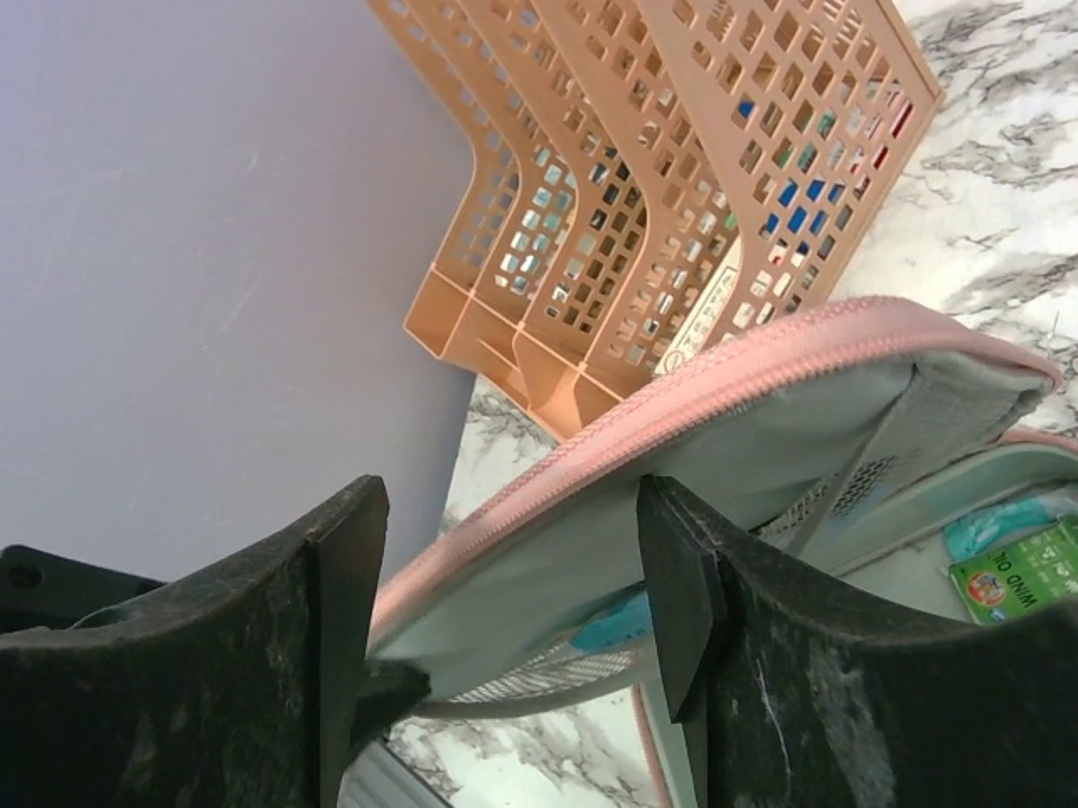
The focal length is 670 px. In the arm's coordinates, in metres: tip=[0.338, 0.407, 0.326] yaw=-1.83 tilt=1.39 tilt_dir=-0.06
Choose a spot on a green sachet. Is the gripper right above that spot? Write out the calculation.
Green sachet: pixel (1008, 581)
Going straight down, the gripper lands at: (511, 488)
Error right in the image: about 0.037 m
Error up in the image: about 0.004 m
Image right, in the arm's axes = (cos(yaw), sin(yaw)) = (cos(-1.83), sin(-1.83)) = (-0.256, -0.967)
Image up, in the arm's axes = (-sin(yaw), cos(yaw)) = (0.967, -0.256)
Move = error right * image right + error up * image up = 0.037 * (-0.256, -0.967) + 0.004 * (0.967, -0.256) = (-0.006, -0.037) m
Target = tip + move = (0.338, 0.407) + (-0.006, -0.037) = (0.332, 0.370) m
Distance to move = sqrt((-0.006)^2 + (-0.037)^2) = 0.037 m
Lined up (within 0.02 m)? 0.037 >= 0.02, so no
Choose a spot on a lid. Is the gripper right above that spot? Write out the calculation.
Lid: pixel (817, 413)
Going straight down, the gripper lands at: (511, 488)
Error right in the image: about 0.056 m
Error up in the image: about 0.011 m
Image right, in the arm's axes = (cos(yaw), sin(yaw)) = (cos(-1.83), sin(-1.83)) = (-0.256, -0.967)
Image up, in the arm's axes = (-sin(yaw), cos(yaw)) = (0.967, -0.256)
Move = error right * image right + error up * image up = 0.056 * (-0.256, -0.967) + 0.011 * (0.967, -0.256) = (-0.004, -0.057) m
Target = tip + move = (0.338, 0.407) + (-0.004, -0.057) = (0.334, 0.350) m
Distance to move = sqrt((-0.004)^2 + (-0.057)^2) = 0.057 m
Lined up (within 0.02 m)? 0.057 >= 0.02, so no
